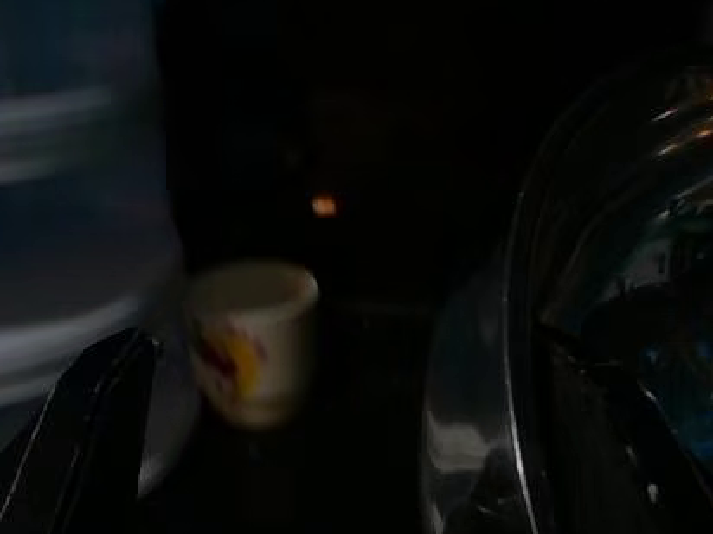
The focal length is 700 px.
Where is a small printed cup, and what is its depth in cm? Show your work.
Location: (251, 339)
Edge pixels: (187, 337), (311, 350)
Apparent size = √((311 − 187)² + (350 − 337)²) = 125 px
Physical size ≈ 7.6 cm
Distance = focal length × physical size / apparent size = 700 × 7.6 / 125 = 42.6 cm
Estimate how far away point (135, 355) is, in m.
0.096
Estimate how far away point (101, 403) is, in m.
0.083
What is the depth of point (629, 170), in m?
0.136
